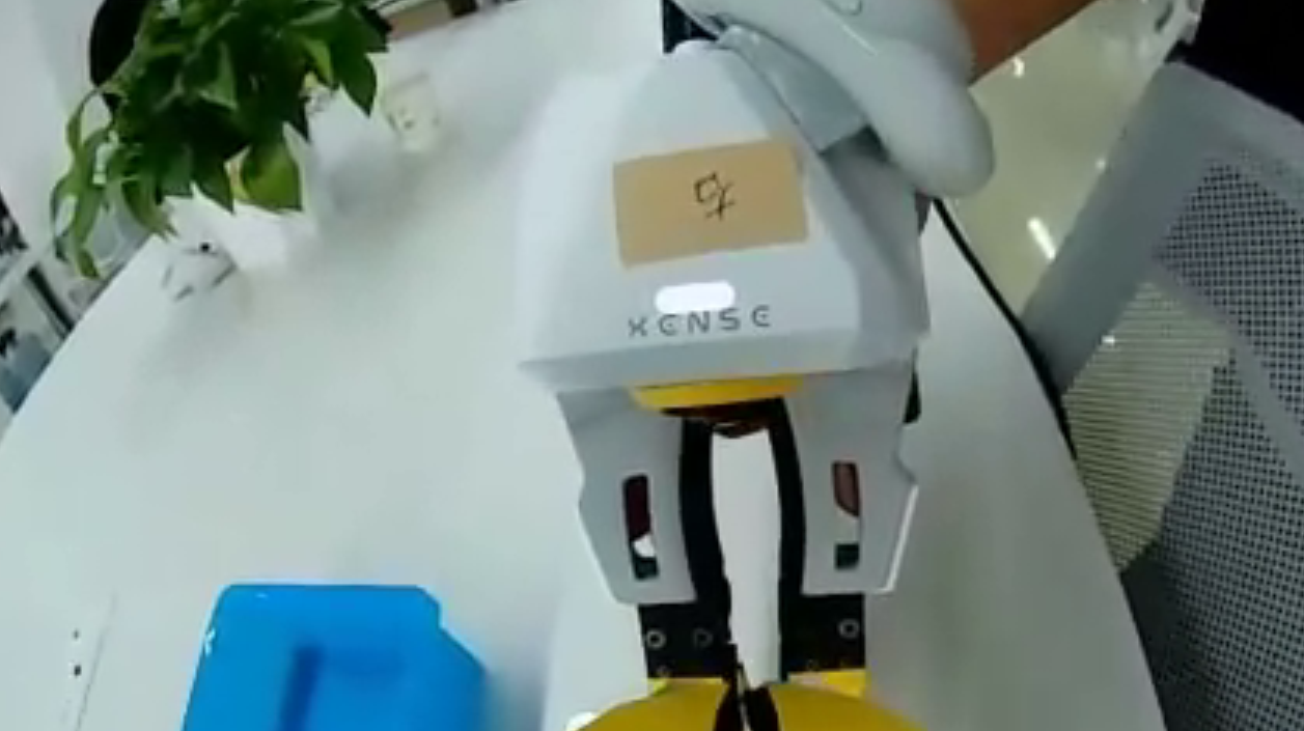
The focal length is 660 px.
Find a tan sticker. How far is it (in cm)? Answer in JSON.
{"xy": [732, 197], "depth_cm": 8.3}
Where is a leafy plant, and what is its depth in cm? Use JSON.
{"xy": [269, 26], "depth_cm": 38.2}
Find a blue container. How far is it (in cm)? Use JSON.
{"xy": [337, 704], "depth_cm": 22.1}
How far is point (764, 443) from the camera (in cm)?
29.7
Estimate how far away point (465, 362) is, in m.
0.372
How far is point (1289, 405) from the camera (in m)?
0.191
